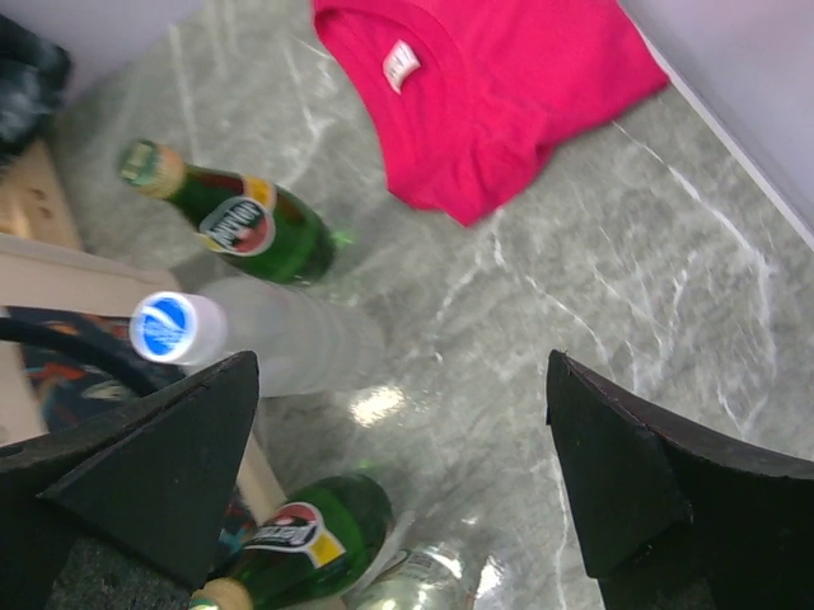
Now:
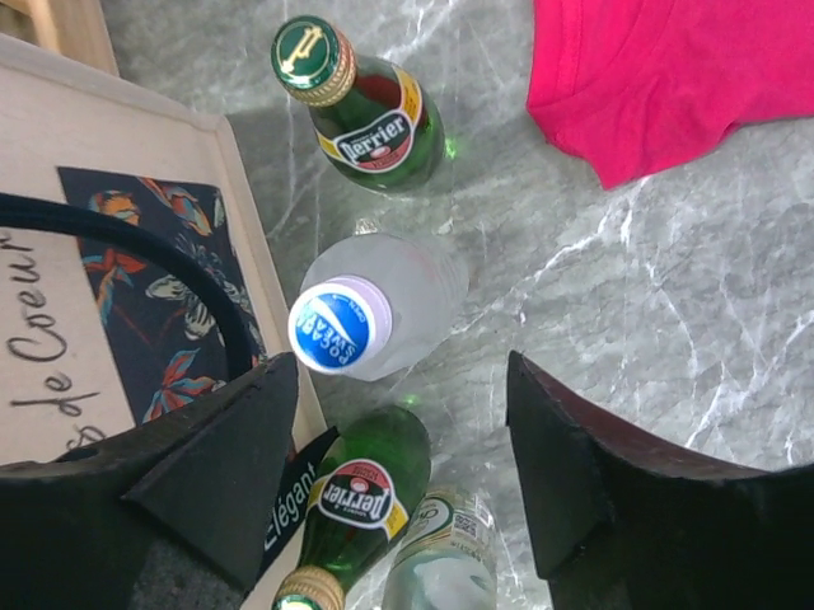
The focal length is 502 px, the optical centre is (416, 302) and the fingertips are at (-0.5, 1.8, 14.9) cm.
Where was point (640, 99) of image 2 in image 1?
[466, 153]
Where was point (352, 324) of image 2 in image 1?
[175, 315]
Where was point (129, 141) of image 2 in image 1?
[74, 290]
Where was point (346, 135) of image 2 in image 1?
[207, 223]
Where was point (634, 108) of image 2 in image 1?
[464, 161]
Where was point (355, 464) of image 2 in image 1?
[287, 507]
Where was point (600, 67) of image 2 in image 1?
[431, 142]
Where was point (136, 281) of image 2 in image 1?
[77, 386]
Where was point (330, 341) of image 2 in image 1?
[159, 333]
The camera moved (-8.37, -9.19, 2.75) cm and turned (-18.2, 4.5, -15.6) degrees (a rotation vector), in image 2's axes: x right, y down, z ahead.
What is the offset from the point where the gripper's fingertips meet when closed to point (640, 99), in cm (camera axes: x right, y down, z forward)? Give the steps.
Match in image 1: (466, 153)
Lens distortion: small
Without the rotation = (466, 153) rotated by (18.2, -4.5, 15.6) degrees = (499, -24)
Disparity in x = 499 - 640 = -141 px
Pixels from centre = 499 - 416 = 83 px
Depth = (focal length * move right - pixels from centre * move ahead) / disparity = (502 * (-8.37) - 83 * 2.75) / (-141) = (-4201.74 - 228.25) / (-141) = -4429.99 / (-141) = 31.4 cm
Right of the camera: about 14.2 cm
Down from the camera: about -12.8 cm
From the fingertips = (right, down, depth) - fingertips = (14.2, -12.8, 31.4) - (-0.5, 1.8, 14.9) = (14.7, -14.6, 16.5) cm
Would the fingertips close on that exact spot? no
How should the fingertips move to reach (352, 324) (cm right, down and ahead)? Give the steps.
Match in image 1: (175, 315)
Lens distortion: small
Without the rotation = (175, 315) rotated by (18.2, -4.5, 15.6) degrees = (135, 69)
Disparity in y = 69 - 324 = -255 px
Pixels from centre = 69 - 302 = -233 px
Depth = (focal length * move down - pixels from centre * move ahead) / disparity = (502 * (-9.19) - (-233) * 2.75) / (-255) = (-4613.38 - (-640.75)) / (-255) = -3972.63 / (-255) = 15.6 cm
Right of the camera = (x - centre x) * depth / focal length = (352 - 416) * 15.6 / 502 = -2.0 cm
Down from the camera = (y - centre y) * depth / focal length = (324 - 302) * 15.6 / 502 = 0.7 cm
From the fingertips = (right, down, depth) - fingertips = (-2.0, 0.7, 15.6) - (-0.5, 1.8, 14.9) = (-1.5, -1.1, 0.7) cm
Would the fingertips close on that exact spot? maybe
